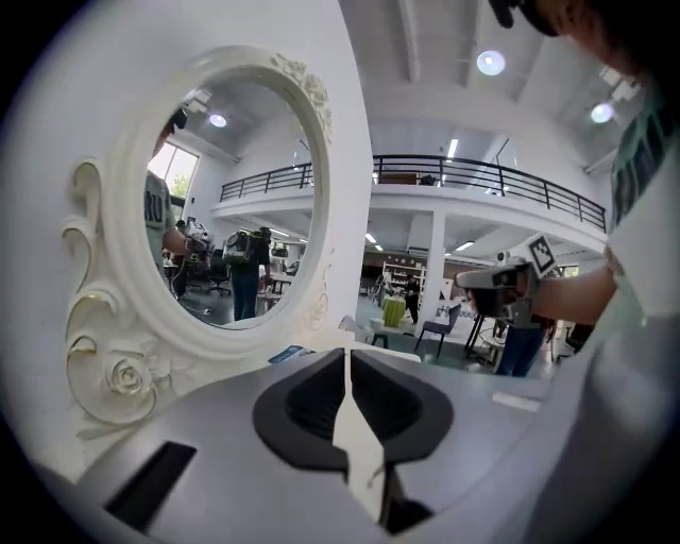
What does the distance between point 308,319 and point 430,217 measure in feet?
11.149

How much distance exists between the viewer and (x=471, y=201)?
2322 millimetres

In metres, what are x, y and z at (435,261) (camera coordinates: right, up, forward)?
(1.688, 0.184, 2.683)

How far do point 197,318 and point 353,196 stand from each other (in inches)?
31.33

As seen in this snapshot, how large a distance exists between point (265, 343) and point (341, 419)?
0.253m

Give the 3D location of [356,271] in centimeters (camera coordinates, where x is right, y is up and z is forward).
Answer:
(10.1, 0.4, 111.2)

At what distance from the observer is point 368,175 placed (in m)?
1.127

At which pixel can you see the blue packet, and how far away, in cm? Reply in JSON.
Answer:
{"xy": [287, 354], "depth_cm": 40.7}

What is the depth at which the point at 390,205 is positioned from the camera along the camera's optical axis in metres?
2.928

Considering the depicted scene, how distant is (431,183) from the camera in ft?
9.387

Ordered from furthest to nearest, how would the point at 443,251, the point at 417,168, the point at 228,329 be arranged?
the point at 417,168, the point at 443,251, the point at 228,329

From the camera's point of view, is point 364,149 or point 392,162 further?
point 392,162

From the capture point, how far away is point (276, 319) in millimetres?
387

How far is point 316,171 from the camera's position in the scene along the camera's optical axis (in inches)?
18.87

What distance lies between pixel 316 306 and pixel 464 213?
3202 millimetres

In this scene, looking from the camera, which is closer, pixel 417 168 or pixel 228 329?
pixel 228 329

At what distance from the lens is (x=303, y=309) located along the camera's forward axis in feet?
1.528

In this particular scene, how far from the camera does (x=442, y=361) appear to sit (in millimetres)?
1938
